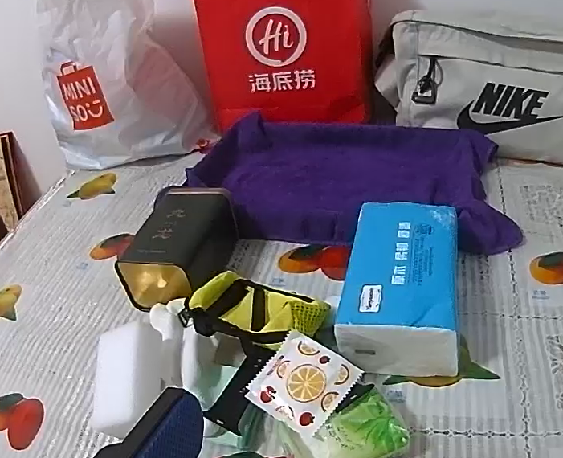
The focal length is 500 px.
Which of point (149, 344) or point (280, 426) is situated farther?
point (149, 344)

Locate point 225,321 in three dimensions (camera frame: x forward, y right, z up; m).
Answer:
(0.378, -0.045, -0.070)

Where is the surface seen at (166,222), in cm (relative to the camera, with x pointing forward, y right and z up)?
(47.3, -11.3, 0.6)

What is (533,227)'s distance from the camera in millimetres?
471

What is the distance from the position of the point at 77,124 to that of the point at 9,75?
1.241 ft

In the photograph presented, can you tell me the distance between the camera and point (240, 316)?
393mm

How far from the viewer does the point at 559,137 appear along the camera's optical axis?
54.8cm

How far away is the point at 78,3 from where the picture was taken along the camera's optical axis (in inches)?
22.63

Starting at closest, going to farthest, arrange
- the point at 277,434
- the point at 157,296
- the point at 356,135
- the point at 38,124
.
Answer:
the point at 277,434, the point at 157,296, the point at 356,135, the point at 38,124

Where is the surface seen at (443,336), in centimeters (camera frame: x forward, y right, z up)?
(32.4, 11.1, -7.5)

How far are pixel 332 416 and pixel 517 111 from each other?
449 mm

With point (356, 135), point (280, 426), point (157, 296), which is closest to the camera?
point (280, 426)

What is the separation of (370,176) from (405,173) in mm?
44

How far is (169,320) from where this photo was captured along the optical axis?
0.40 meters

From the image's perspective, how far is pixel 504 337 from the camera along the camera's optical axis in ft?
1.21

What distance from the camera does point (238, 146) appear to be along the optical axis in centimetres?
69.0

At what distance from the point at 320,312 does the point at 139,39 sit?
0.47 m

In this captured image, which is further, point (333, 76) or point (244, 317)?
point (333, 76)

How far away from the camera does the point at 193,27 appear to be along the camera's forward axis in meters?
0.77

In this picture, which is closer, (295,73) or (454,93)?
(454,93)

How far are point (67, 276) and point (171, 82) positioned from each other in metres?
0.31

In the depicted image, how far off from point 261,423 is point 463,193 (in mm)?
312

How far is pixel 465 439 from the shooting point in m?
0.30
